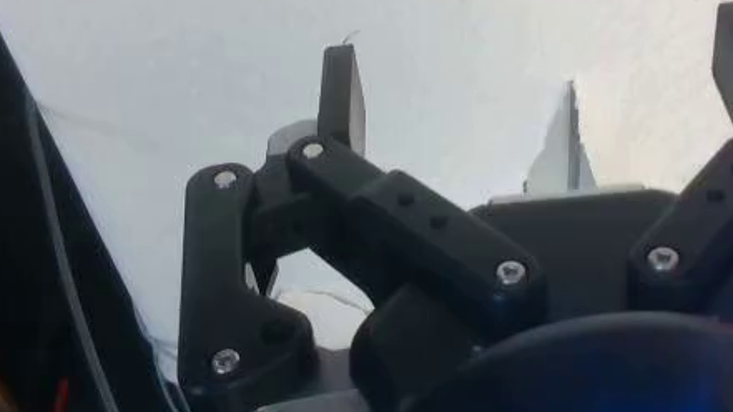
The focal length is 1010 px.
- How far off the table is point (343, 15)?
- Around 0.0 centimetres.
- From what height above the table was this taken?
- Around 52.4 centimetres.
